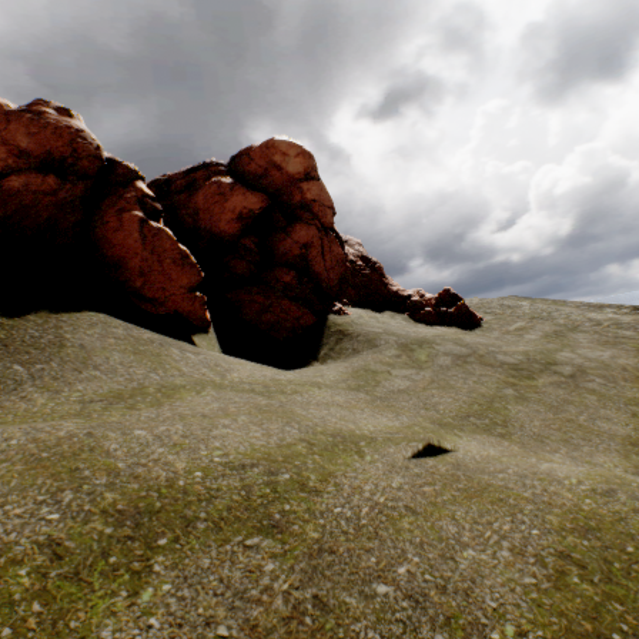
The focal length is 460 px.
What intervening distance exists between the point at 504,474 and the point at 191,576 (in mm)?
4134

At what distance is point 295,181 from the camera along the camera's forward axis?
2010cm

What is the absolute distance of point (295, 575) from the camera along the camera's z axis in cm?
383

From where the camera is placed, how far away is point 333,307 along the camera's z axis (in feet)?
60.1

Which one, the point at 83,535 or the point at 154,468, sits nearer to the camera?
the point at 83,535

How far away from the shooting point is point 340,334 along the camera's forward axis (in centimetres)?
1608

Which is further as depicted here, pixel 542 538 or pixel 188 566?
pixel 542 538

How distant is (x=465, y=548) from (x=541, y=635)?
886 mm

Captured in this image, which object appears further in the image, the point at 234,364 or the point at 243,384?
the point at 234,364

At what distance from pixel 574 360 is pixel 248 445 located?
1311 cm

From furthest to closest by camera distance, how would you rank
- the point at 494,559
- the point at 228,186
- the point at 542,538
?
the point at 228,186 → the point at 542,538 → the point at 494,559

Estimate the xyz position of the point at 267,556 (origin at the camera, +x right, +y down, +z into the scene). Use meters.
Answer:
(-0.41, 1.96, 4.02)

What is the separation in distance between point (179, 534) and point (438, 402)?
751 centimetres

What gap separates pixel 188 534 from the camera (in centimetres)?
418

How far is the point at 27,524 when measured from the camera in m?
4.10

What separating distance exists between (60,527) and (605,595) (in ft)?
15.3

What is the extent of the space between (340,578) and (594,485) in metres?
3.90

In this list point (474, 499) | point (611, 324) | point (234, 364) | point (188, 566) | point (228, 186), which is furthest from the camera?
point (611, 324)

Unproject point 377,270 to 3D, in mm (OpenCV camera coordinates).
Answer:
(2970, -2529, 22652)

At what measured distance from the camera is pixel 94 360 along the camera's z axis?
832cm

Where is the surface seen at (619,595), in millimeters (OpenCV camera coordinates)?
(2640, 2405, 3961)

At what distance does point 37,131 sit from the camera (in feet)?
35.4

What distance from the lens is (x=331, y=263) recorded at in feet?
68.1
